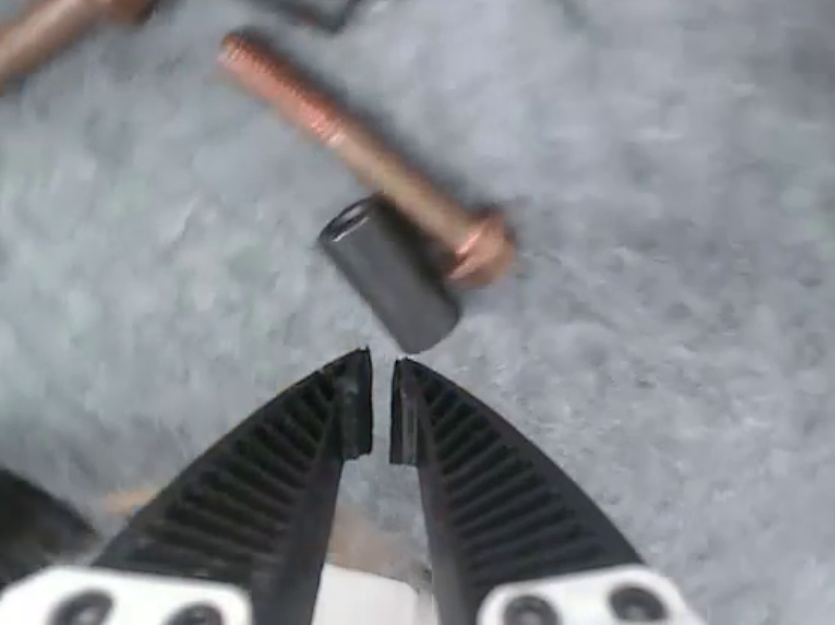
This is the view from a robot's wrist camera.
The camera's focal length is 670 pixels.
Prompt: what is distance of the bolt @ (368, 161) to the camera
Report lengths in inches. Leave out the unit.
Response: 5.7

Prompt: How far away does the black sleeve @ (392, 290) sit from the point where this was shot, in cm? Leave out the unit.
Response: 14.8

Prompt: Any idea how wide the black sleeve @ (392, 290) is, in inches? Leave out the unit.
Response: 0.6

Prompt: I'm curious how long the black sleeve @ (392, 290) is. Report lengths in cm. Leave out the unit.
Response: 3.7

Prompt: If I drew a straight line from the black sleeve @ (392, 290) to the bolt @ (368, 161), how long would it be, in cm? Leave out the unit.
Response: 2.8

